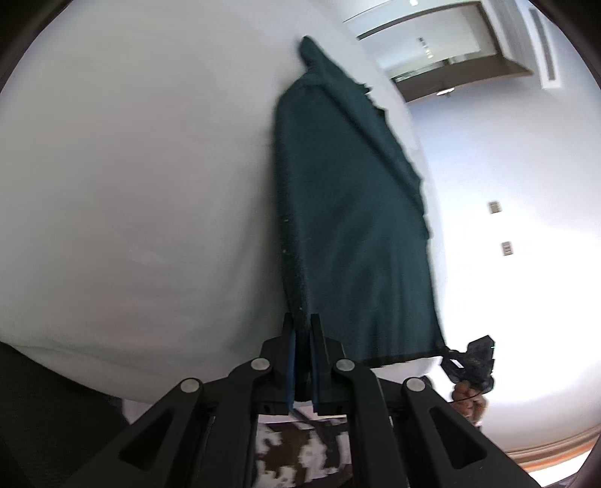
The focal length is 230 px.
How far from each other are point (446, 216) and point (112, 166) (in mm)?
1976

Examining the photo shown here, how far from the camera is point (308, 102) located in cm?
23.7

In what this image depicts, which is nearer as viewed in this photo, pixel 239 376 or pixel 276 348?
pixel 239 376

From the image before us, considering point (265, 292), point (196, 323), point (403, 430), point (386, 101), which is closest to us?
point (403, 430)

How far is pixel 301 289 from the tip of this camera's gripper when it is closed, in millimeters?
16

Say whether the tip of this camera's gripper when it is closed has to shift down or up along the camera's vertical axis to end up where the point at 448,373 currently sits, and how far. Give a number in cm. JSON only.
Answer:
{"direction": "down", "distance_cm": 24.6}

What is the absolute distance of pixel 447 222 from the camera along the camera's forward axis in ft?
5.060

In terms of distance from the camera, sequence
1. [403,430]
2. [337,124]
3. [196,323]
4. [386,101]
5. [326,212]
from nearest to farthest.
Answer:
[403,430], [196,323], [326,212], [337,124], [386,101]

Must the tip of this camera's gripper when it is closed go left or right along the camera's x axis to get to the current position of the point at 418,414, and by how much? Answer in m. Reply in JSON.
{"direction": "right", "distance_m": 0.036}

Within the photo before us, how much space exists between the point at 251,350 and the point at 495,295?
1.762m

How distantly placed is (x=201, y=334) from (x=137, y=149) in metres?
0.107

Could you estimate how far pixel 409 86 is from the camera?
1.895 m

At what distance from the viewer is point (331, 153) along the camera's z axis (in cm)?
25.1

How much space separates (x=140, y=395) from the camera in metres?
0.076

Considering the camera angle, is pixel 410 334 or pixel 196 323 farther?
pixel 410 334

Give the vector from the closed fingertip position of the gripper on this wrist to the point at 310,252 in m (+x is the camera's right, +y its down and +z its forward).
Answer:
(0.010, -0.038, 0.061)

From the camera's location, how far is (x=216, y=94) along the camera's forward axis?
5.36 inches

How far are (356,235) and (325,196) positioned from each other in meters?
0.063

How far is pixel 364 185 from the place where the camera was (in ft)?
0.976

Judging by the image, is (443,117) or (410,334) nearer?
(410,334)

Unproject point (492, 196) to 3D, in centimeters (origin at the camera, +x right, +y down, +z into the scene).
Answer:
(150.4, -46.8, 127.8)

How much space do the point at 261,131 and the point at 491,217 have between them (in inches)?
73.01

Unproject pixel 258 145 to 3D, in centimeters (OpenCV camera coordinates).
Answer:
(-3.2, -8.7, 16.3)

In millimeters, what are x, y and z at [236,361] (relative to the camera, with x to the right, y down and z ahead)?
(-36, 60, 119)

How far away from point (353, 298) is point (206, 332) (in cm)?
15.7

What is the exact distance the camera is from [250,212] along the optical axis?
0.148 m

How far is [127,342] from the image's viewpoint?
0.257 ft
